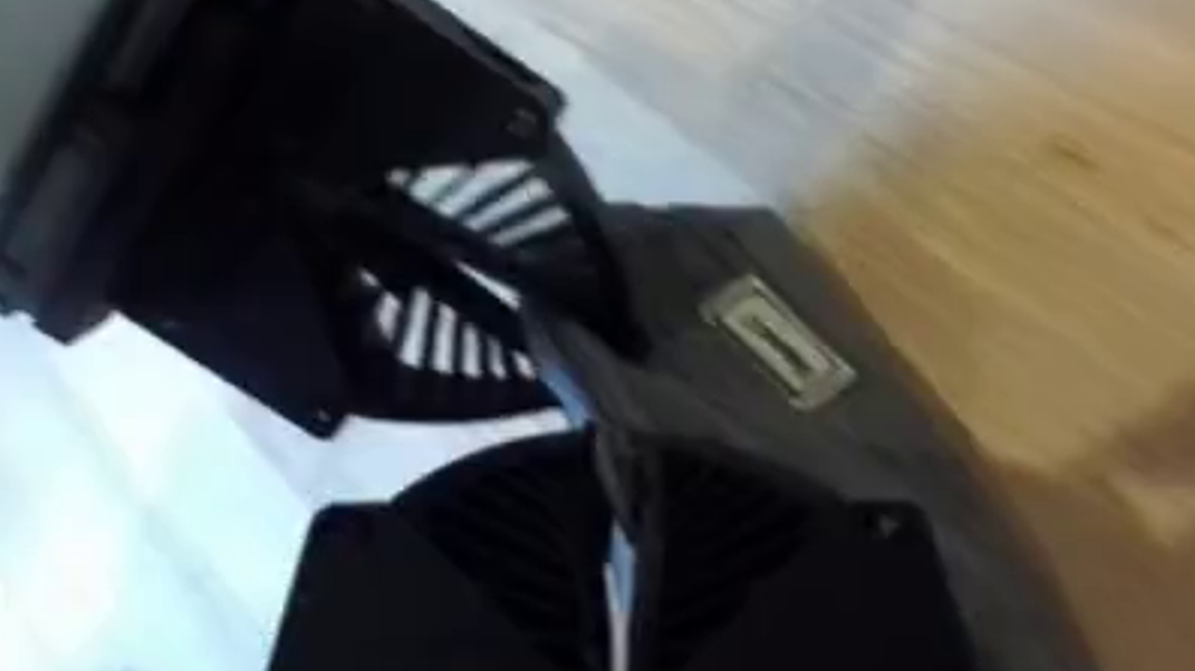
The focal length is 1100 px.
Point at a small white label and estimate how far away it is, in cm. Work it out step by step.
Pixel: (748, 308)
Opposite edges: (725, 290), (832, 397)
Span in pixels = √((832 - 725)² + (397 - 290)²) = 151 px
Physical span ≈ 3.5 cm
Distance = focal length · physical span / span in pixels = 1100 · 3.5 / 151 = 25.5 cm
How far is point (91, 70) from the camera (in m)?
0.19
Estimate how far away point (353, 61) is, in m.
0.20
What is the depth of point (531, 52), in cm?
37.5
